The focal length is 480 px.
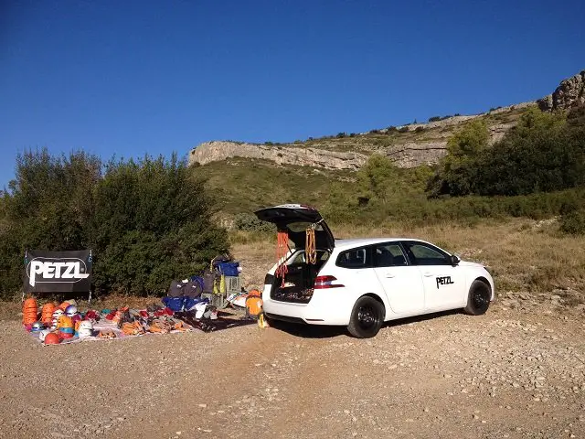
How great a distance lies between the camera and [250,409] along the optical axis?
16.6 ft

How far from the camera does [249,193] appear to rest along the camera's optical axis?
7294cm

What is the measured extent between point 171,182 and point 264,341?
698 cm

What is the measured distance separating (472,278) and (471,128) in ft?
165

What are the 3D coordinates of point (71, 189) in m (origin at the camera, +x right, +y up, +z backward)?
(-6.03, 0.81, -13.23)

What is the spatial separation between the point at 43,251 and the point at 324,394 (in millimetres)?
7840

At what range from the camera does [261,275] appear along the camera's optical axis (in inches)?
577

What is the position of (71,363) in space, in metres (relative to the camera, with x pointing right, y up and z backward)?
(-3.06, -1.99, -6.70)

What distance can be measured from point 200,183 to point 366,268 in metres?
7.94

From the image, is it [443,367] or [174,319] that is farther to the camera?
[174,319]

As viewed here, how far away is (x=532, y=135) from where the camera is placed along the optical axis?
39.7 metres

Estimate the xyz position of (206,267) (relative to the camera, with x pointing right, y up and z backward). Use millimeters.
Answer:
(-2181, -1211, -12219)

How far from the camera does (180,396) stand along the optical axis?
5.46 m

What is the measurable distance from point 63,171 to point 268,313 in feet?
30.3

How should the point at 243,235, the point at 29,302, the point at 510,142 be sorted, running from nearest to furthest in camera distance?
the point at 29,302 < the point at 243,235 < the point at 510,142

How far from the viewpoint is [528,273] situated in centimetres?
1300

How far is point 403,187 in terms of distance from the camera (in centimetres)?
6284

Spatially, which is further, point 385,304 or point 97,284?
point 97,284

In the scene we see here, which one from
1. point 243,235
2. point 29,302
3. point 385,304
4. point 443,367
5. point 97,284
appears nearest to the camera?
point 443,367

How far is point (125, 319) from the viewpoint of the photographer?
8.84 m

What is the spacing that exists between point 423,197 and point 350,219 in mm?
14296

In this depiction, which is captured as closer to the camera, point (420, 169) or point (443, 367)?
point (443, 367)

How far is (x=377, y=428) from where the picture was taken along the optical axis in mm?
4512
